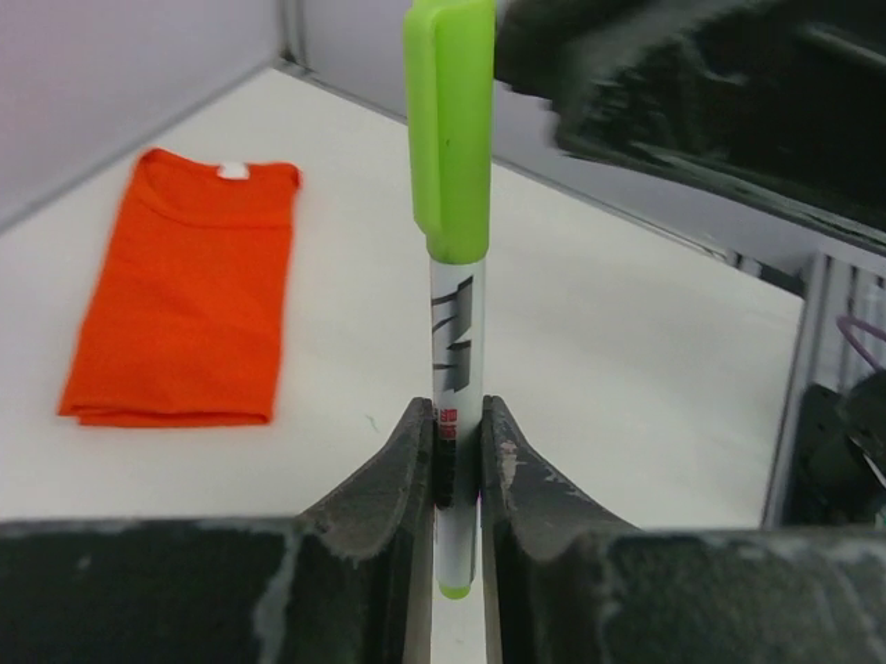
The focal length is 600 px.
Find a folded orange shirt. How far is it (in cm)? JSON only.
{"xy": [187, 292], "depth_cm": 50.7}
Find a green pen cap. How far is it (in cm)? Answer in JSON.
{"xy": [450, 132], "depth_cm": 8.9}
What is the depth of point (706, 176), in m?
0.087
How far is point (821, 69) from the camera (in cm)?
8.1
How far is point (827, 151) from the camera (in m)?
0.088
